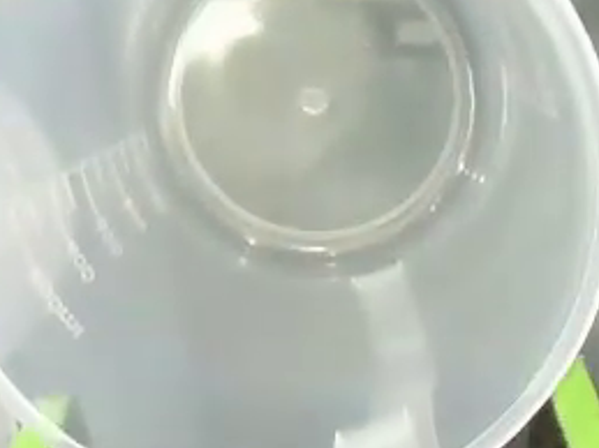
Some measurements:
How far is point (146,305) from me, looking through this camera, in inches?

6.2 in.

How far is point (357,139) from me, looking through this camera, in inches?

8.3 in.

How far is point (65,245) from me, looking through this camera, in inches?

5.8 in.

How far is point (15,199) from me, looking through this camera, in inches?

5.2 in.

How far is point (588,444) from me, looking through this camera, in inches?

4.7 in.

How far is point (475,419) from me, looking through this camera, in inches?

4.5 in.

